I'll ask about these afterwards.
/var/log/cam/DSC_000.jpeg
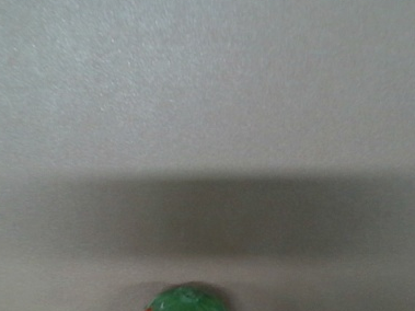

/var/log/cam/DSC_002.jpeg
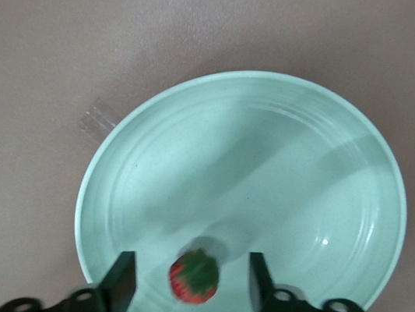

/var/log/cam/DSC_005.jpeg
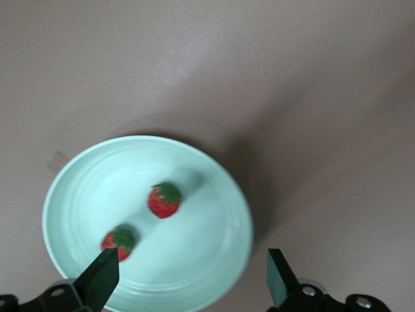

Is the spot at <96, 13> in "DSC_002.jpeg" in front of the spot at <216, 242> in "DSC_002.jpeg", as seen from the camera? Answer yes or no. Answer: yes
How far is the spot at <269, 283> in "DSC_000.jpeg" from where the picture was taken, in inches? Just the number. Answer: 6.0
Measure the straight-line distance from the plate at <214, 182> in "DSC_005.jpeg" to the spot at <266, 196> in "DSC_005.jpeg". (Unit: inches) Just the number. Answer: 2.3
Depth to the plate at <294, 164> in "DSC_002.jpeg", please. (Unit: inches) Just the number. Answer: 7.3
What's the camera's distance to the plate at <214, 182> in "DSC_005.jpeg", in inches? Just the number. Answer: 9.3
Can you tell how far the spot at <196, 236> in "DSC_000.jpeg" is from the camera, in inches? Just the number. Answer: 5.9
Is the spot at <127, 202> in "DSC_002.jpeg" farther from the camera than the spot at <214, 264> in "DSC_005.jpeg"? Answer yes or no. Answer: no
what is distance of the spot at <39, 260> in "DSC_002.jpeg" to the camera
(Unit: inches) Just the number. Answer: 8.3
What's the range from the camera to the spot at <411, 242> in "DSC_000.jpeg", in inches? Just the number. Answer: 6.0
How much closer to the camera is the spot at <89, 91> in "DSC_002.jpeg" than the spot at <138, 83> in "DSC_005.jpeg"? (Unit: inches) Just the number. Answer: 1.9
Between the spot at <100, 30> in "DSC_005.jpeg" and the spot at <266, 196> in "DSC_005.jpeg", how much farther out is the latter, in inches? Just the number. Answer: 1.6
